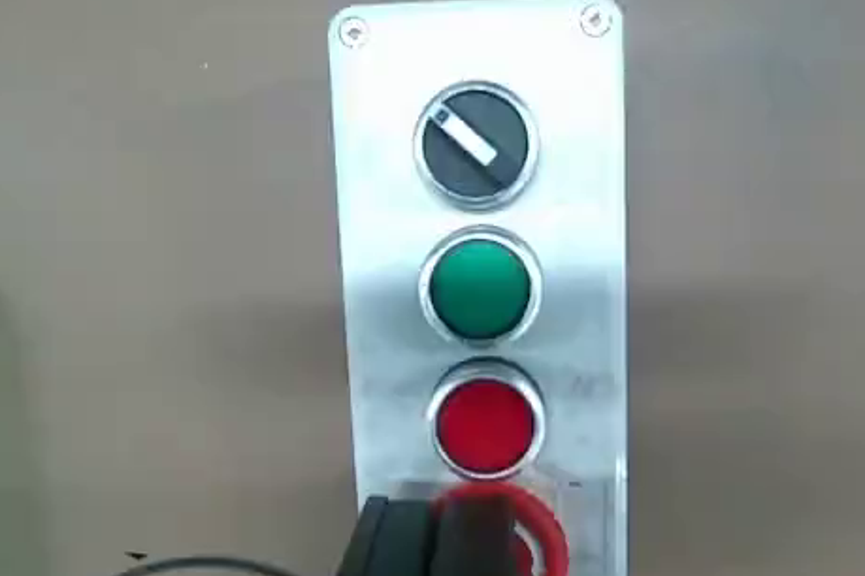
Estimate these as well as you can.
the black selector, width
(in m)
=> The black selector measures 0.025m across.
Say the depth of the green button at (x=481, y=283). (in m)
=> Measured from the camera, the green button at (x=481, y=283) is 0.173m away.
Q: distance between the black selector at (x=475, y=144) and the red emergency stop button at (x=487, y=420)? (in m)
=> Measured point to point, the black selector and the red emergency stop button at (x=487, y=420) are 0.065m apart.
